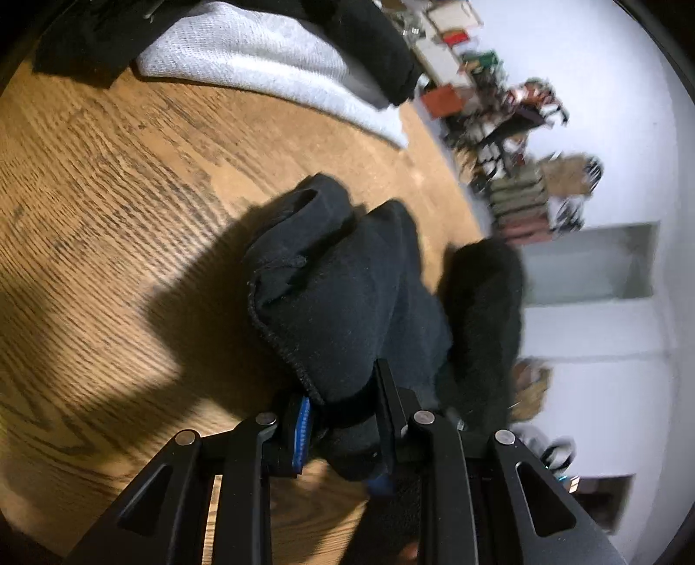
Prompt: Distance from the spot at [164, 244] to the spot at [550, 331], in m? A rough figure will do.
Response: ~4.54 m

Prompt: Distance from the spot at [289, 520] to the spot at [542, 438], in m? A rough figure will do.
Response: ~3.91 m

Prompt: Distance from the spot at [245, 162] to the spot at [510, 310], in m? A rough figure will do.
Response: ~0.34 m

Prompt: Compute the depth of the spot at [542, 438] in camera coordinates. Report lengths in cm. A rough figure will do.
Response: ~244 cm

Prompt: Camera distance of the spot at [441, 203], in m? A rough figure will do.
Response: ~0.40 m

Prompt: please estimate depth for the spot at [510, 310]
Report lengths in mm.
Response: ~302 mm

